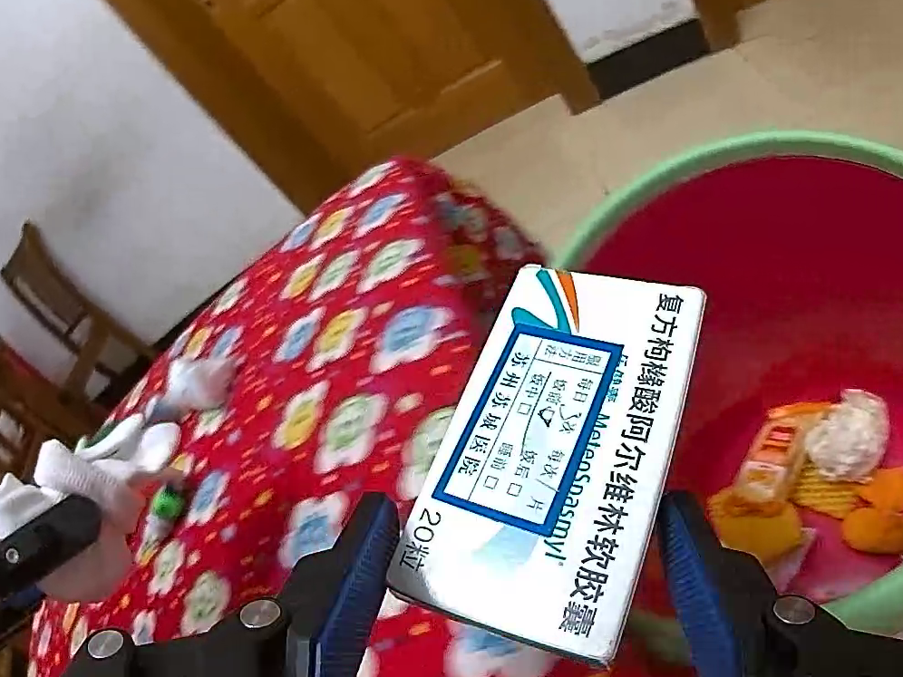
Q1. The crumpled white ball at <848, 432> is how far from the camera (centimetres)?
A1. 33.9 centimetres or so.

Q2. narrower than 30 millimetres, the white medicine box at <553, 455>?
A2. No.

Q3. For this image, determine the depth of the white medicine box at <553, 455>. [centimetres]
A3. Roughly 11.2 centimetres.

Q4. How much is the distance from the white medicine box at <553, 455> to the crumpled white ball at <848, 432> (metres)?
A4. 0.312 metres or so.

